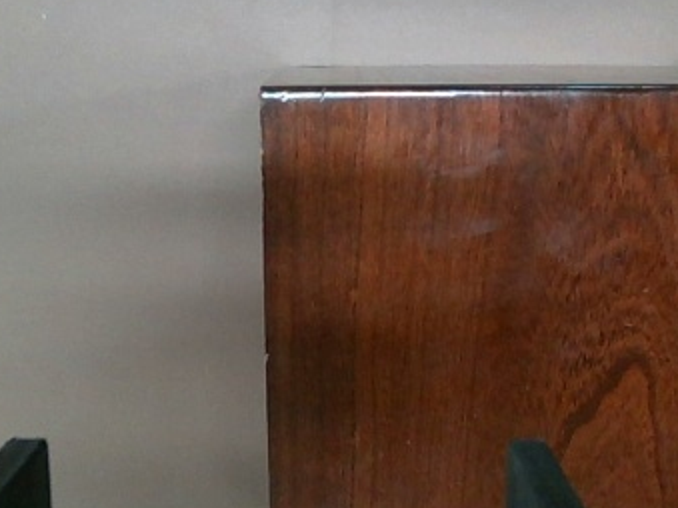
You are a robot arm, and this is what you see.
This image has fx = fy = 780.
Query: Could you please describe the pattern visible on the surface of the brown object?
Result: It has a wood grain pattern with darker streaks running mostly up and down and some curved, swirling lines toward the right.
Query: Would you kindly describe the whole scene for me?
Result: A glossy, reddish-brown wooden piece with a straight edge and a square corner fills much of the right side of the view. The area to its left and above it is a plain greyish surface. Two dark gripper fingers poke in at the bottom of the photo.
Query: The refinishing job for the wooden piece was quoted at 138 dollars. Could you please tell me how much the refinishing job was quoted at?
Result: 138 dollars
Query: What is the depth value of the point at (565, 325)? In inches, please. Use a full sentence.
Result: The camera's distance to the point at (565, 325) comes out to 13.1 inches.
